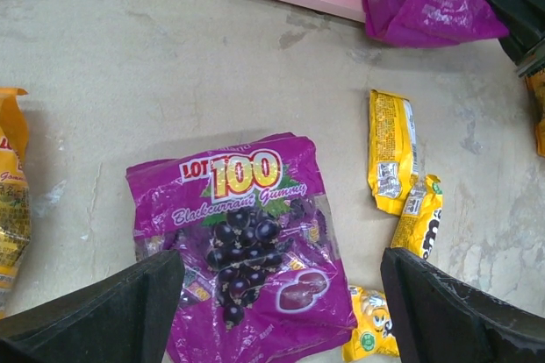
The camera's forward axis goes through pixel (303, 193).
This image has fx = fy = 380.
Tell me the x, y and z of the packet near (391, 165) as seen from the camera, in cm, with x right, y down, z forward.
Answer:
(8.6, -2.7, 36.7)
